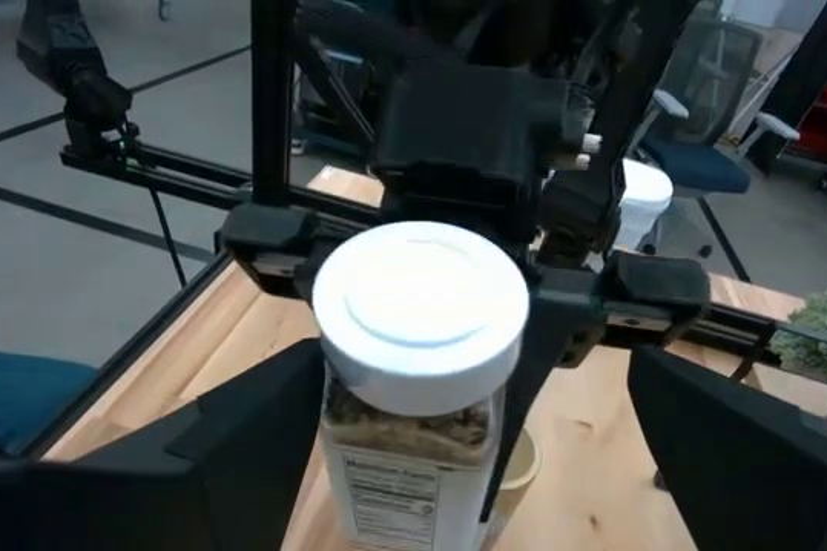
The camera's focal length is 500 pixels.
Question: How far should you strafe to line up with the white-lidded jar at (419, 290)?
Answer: Left by 1.3 cm

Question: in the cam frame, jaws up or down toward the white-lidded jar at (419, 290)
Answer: Up

